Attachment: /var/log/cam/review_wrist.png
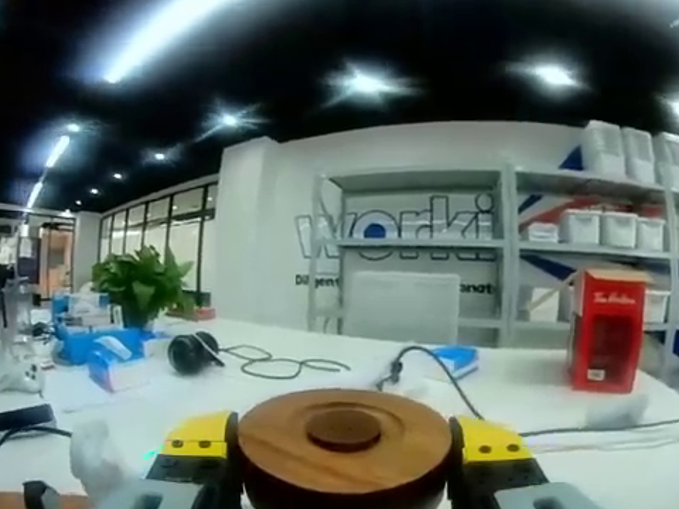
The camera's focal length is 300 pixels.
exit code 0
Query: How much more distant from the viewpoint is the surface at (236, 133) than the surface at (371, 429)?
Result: 316 centimeters
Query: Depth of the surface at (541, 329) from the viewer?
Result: 172 centimeters
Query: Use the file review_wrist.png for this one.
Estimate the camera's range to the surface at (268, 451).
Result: 7 centimeters
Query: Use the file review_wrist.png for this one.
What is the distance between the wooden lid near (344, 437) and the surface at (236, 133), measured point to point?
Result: 372 centimeters
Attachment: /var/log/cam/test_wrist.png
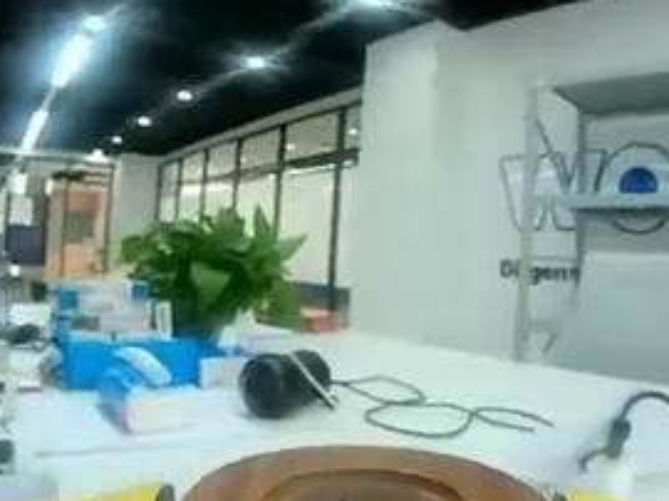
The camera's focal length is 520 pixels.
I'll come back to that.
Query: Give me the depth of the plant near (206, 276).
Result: 87 centimeters
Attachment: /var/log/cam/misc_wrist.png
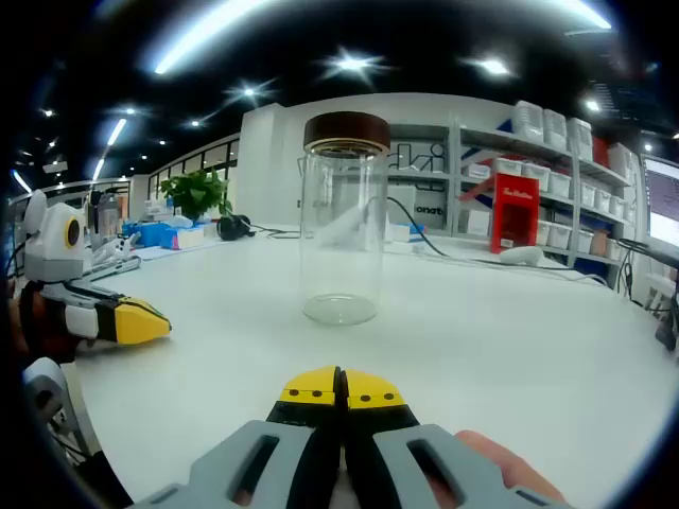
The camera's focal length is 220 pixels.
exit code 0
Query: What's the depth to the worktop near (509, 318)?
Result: 19 centimeters
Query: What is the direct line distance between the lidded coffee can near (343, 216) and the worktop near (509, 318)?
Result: 20 centimeters
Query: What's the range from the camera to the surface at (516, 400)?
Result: 9 centimeters
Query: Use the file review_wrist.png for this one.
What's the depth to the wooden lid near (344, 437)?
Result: 8 centimeters
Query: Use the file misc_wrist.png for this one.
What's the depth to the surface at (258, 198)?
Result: 296 centimeters
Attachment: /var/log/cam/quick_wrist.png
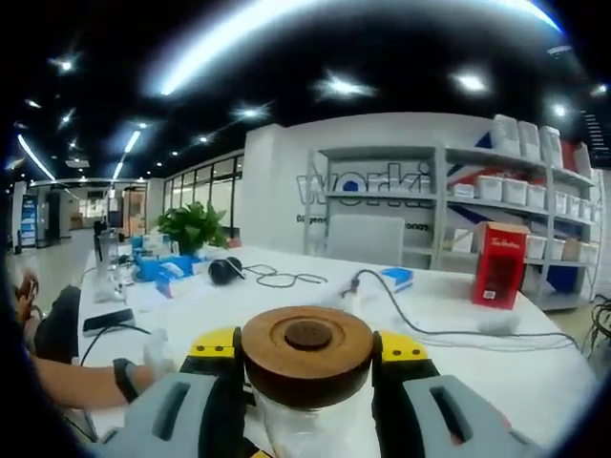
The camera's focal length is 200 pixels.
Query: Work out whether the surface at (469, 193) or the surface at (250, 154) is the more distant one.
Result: the surface at (250, 154)
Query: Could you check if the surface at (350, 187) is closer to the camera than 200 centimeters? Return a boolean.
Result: false
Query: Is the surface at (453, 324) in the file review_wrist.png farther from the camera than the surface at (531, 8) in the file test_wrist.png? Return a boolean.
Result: false
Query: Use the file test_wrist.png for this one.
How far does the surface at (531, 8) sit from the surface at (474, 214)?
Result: 141 centimeters
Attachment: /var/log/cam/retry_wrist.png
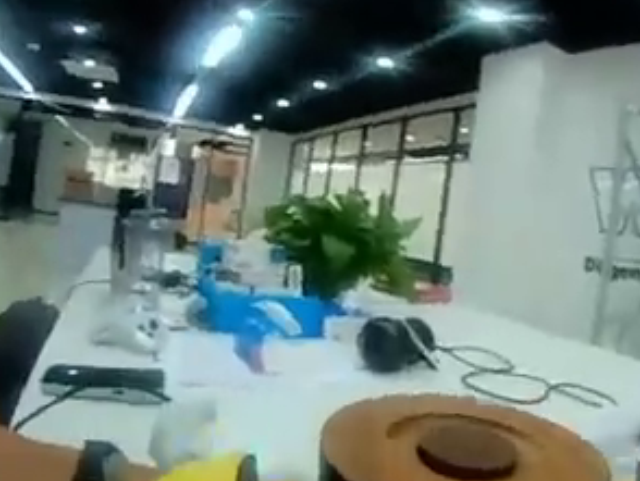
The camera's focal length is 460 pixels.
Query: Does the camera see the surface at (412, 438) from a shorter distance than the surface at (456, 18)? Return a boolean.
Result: true
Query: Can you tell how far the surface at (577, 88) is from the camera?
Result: 289 centimeters
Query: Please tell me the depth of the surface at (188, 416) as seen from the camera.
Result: 23 centimeters
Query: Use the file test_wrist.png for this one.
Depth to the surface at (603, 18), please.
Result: 254 centimeters
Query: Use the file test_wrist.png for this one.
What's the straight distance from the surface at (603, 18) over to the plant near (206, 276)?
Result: 280 centimeters
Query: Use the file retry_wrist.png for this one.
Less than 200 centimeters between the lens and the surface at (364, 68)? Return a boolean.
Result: false
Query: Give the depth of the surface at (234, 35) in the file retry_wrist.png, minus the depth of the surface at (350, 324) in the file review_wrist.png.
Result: 297 centimeters
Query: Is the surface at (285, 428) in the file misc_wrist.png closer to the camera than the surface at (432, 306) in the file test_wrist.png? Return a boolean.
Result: true
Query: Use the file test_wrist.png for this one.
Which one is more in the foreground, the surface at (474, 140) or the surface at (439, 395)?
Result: the surface at (439, 395)
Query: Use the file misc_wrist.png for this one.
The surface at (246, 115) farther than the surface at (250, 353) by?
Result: 263 centimeters
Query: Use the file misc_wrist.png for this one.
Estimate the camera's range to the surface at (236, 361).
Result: 13 centimeters
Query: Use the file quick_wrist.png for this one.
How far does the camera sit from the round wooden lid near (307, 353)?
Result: 8 centimeters
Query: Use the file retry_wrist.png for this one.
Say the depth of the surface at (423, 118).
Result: 519 centimeters
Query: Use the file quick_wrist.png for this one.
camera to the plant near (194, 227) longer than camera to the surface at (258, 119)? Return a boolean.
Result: false
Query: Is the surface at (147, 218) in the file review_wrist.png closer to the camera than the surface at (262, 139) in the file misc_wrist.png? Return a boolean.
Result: false
